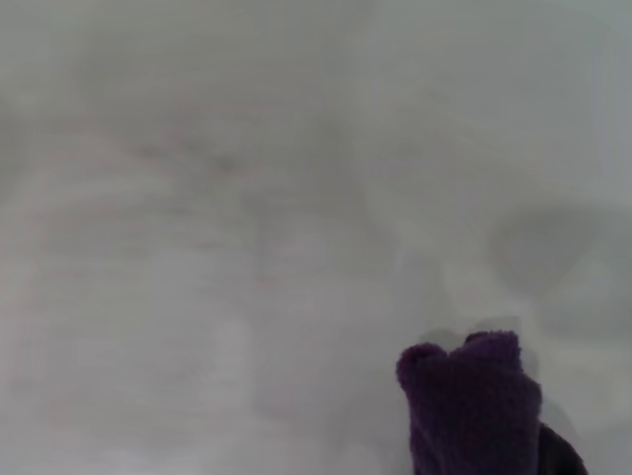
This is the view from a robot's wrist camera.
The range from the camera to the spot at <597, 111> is 29 cm.
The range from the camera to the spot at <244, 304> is 28 cm.
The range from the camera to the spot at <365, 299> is 27 cm.
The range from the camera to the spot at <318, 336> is 27 cm.
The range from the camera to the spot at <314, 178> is 29 cm.
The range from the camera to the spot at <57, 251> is 29 cm.
